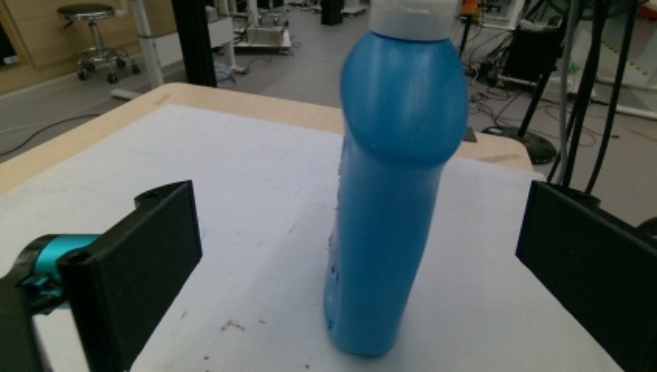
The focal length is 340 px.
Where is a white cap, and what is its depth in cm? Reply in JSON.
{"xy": [409, 19], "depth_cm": 12.2}
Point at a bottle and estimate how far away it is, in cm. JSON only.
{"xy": [402, 82], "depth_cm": 12.1}
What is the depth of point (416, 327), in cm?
22.0
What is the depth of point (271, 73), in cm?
252.0
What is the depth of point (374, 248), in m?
0.150
